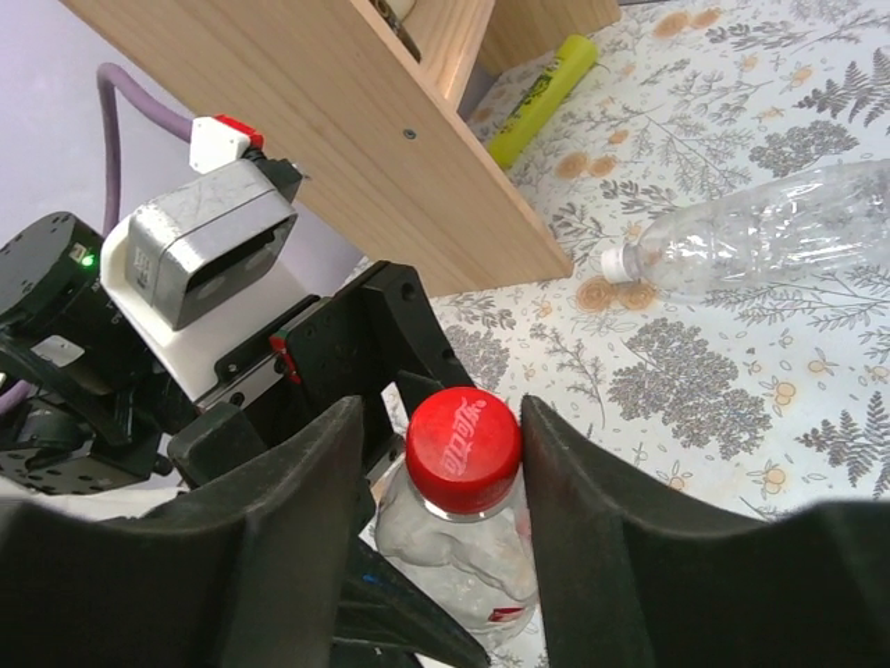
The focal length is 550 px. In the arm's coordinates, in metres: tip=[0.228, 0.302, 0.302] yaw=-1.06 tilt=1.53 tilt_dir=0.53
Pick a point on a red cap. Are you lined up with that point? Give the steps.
Red cap: pixel (465, 439)
Where the gripper would land if lowered vertically: (720, 600)
Offset right in the image ≈ 0.010 m (as if seen from straight overhead; perspective puts the point's pixel left of the landing spot)
Offset up in the image ≈ -0.013 m (as if seen from straight overhead; perspective puts the point's pixel above the landing spot)
Image right, in the arm's axes = (cos(yaw), sin(yaw)) = (cos(-1.06), sin(-1.06)) = (0.489, -0.872)
Image up, in the arm's axes = (-sin(yaw), cos(yaw)) = (0.872, 0.489)
Move = offset right × image right + offset up × image up = 0.010 × (0.489, -0.872) + (-0.013) × (0.872, 0.489) = (-0.006, -0.015) m
New position = tip + move = (0.228, 0.302) + (-0.006, -0.015) = (0.222, 0.287) m
Length of the move = √((-0.006)² + (-0.015)²) = 0.016 m
Lined up (within 0.02 m)? 0.016 < 0.02, so yes
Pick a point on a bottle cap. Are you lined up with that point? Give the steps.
Bottle cap: pixel (613, 258)
Where the gripper would land if lowered vertically: (720, 600)
Offset right in the image ≈ 0.001 m
Offset up in the image ≈ 0.254 m
Image right, in the arm's axes = (cos(yaw), sin(yaw)) = (cos(-1.06), sin(-1.06)) = (0.489, -0.872)
Image up, in the arm's axes = (-sin(yaw), cos(yaw)) = (0.872, 0.489)
Move = offset right × image right + offset up × image up = 0.001 × (0.489, -0.872) + 0.254 × (0.872, 0.489) = (0.222, 0.123) m
New position = tip + move = (0.228, 0.302) + (0.222, 0.123) = (0.450, 0.425) m
Length of the move = √(0.222² + 0.123²) = 0.254 m
Lined up (within 0.02 m)? 0.254 ≥ 0.02, so no
